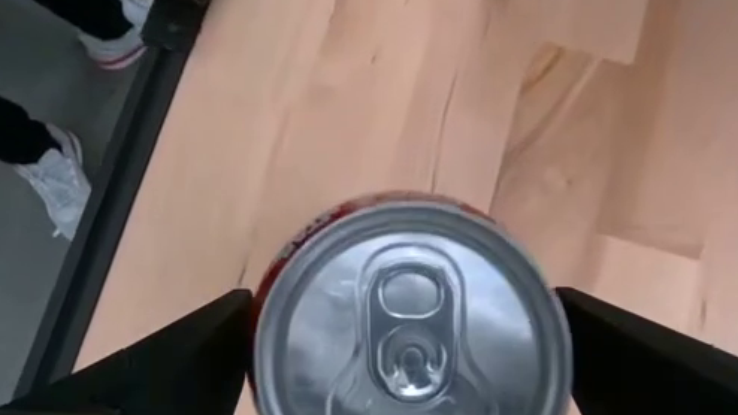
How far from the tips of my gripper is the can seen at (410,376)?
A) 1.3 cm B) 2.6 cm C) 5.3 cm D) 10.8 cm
B
